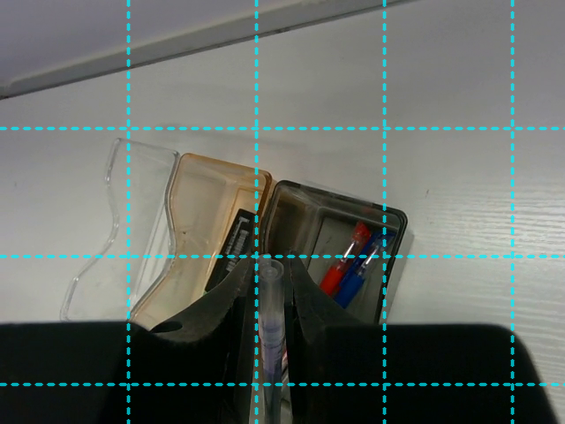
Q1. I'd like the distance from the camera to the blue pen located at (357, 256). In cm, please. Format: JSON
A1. {"value_cm": 23.4}

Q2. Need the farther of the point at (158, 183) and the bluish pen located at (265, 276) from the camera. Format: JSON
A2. {"value": "point at (158, 183)"}

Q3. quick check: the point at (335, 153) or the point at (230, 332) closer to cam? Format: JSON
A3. {"value": "point at (230, 332)"}

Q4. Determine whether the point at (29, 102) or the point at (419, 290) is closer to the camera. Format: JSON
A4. {"value": "point at (419, 290)"}

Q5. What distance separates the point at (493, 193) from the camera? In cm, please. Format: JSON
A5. {"value_cm": 21.5}

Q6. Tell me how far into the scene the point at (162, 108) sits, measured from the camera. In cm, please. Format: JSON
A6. {"value_cm": 36.7}

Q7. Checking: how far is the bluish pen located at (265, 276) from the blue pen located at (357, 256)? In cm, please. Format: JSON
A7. {"value_cm": 11.8}

